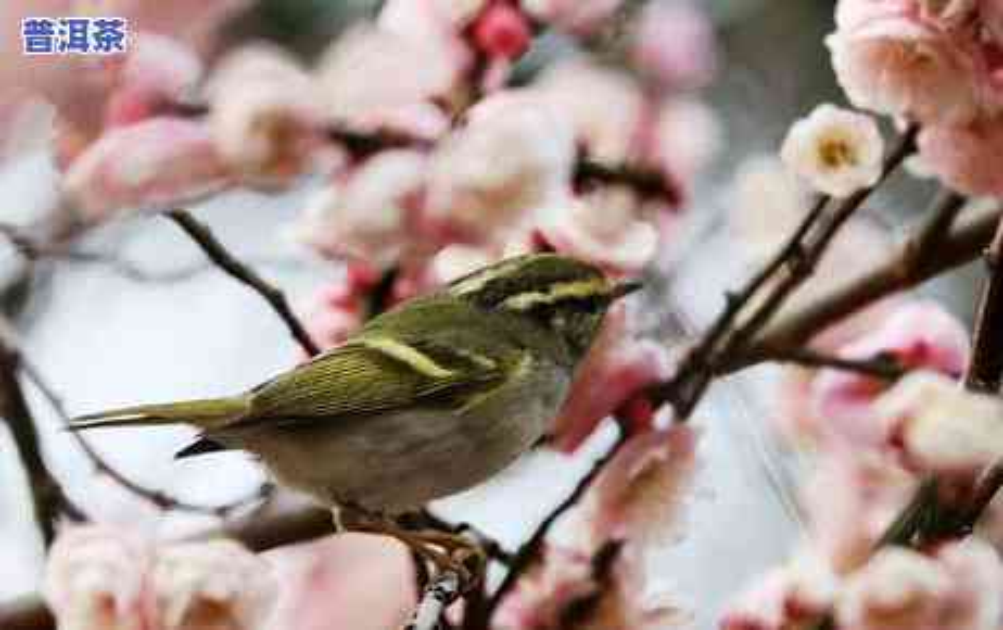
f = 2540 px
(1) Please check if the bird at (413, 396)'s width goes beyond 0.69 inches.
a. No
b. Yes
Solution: b. Yes
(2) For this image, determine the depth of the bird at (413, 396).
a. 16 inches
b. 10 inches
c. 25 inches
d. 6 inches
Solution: a. 16 inches
